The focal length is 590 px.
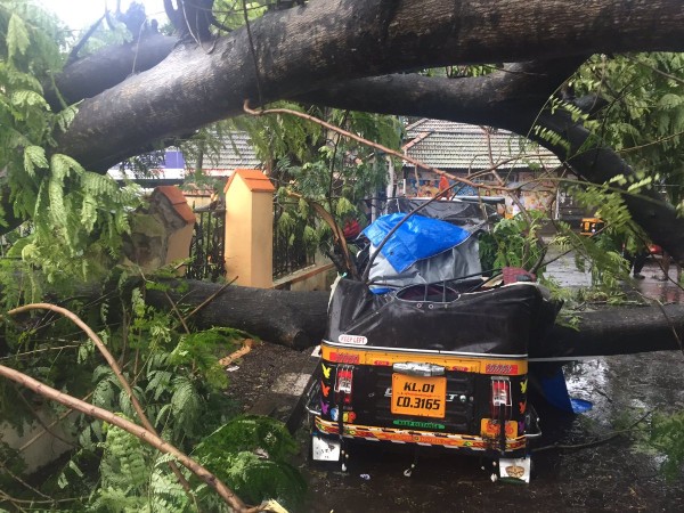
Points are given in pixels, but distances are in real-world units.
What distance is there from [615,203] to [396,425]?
237 centimetres

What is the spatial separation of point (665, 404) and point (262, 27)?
5.86 m

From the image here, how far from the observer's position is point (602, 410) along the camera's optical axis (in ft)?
19.7

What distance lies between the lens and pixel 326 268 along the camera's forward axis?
1138 cm

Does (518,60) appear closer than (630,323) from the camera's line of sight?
Yes

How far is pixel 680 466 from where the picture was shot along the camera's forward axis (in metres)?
4.32

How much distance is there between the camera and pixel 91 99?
3033 millimetres

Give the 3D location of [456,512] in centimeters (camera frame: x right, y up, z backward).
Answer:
(79, -176, -403)

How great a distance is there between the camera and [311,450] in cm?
446

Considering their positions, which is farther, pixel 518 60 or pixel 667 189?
pixel 667 189

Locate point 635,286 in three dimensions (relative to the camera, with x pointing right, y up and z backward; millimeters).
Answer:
(1390, -143, -2777)

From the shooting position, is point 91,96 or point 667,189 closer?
point 91,96

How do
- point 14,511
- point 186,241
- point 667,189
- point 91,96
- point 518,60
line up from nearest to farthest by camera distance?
point 518,60, point 14,511, point 91,96, point 667,189, point 186,241

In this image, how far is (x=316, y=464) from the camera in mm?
4516

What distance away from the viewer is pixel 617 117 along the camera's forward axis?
470 centimetres

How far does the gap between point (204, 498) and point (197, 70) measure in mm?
1832

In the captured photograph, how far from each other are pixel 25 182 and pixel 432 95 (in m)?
2.33

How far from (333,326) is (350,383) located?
1.36ft

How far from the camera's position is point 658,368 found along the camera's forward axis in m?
7.69

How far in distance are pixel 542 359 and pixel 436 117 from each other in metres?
2.19

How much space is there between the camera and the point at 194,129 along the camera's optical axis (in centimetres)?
305

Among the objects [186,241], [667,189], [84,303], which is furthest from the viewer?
[186,241]

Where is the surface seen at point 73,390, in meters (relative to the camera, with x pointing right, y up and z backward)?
(-1.64, -0.82, -3.58)
